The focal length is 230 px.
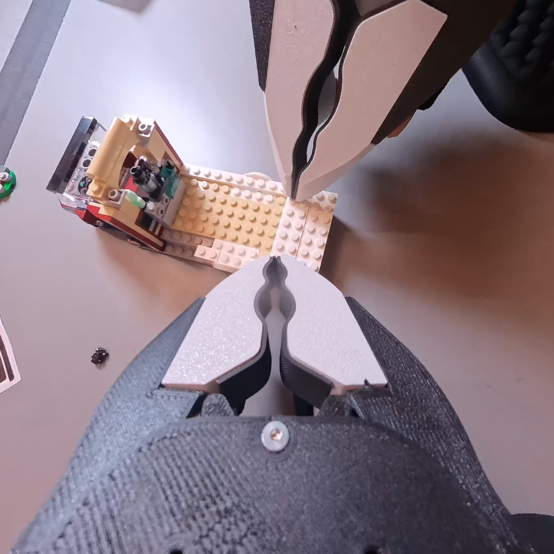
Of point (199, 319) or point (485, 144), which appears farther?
point (485, 144)

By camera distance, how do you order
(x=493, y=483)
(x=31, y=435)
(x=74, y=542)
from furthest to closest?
(x=31, y=435) → (x=493, y=483) → (x=74, y=542)

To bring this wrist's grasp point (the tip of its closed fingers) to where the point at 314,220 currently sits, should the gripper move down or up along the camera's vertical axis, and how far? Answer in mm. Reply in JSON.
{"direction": "up", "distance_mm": 27}

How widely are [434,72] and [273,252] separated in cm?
10.6

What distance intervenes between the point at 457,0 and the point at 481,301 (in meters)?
0.151

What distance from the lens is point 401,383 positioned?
64mm

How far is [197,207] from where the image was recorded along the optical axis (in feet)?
0.537

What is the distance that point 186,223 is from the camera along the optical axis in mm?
162

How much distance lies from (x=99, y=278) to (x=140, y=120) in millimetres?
118

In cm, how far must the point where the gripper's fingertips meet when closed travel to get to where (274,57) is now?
9.7

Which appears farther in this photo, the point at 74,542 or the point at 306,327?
the point at 306,327

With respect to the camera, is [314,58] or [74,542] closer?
[74,542]

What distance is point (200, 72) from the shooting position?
213 millimetres

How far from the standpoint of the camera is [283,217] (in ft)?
0.506

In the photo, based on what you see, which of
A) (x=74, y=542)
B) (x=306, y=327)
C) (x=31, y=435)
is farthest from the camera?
(x=31, y=435)

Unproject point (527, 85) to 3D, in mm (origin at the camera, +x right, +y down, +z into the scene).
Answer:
(176, -135, 164)

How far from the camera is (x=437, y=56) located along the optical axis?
8.0 centimetres

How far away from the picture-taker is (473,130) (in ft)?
0.583

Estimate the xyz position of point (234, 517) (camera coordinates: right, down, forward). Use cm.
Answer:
(-0.7, 4.1, 3.9)

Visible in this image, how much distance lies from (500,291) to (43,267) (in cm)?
33.3

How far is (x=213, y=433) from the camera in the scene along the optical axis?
5.0 centimetres

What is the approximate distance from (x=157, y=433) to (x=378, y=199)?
184 millimetres

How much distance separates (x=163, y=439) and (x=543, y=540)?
19.3cm

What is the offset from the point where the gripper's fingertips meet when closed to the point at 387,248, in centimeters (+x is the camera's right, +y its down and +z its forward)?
(7.9, -1.1, 2.0)

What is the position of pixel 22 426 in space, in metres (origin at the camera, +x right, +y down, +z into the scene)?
(-0.175, 0.102, 0.159)

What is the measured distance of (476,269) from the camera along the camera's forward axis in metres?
0.156

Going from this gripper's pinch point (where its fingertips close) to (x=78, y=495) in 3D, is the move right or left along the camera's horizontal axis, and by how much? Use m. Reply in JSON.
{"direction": "left", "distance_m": 0.038}
